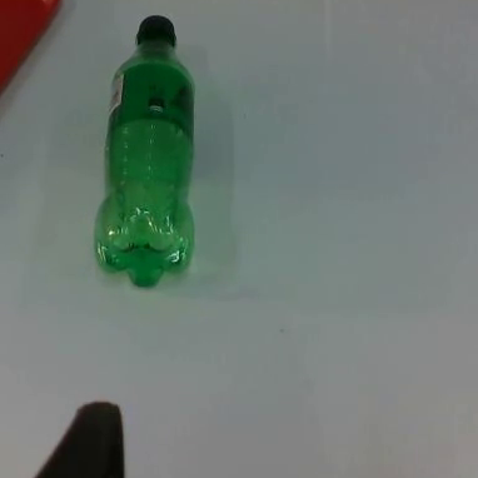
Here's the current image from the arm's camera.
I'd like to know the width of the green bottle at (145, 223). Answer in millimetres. 56mm
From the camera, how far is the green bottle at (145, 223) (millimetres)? 450mm
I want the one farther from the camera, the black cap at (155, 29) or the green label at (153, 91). The black cap
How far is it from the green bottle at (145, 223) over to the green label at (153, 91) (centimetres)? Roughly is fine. 11cm
